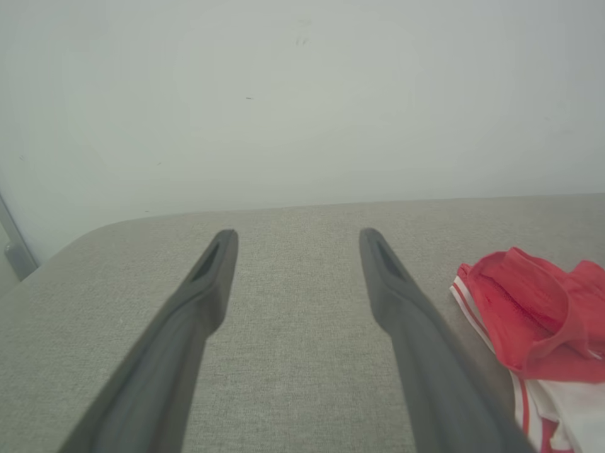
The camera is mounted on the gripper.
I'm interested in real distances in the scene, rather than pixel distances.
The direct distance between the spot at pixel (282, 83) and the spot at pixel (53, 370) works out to 538 millimeters.
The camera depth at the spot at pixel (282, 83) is 579 millimeters.
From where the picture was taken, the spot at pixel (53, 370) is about 262 millimeters away.
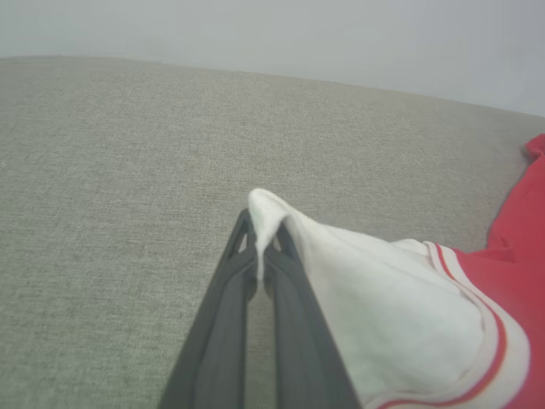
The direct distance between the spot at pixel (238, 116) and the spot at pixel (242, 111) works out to 14 millimeters.
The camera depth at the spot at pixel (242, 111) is 286 millimeters.
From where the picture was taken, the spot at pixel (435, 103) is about 392 millimeters away.
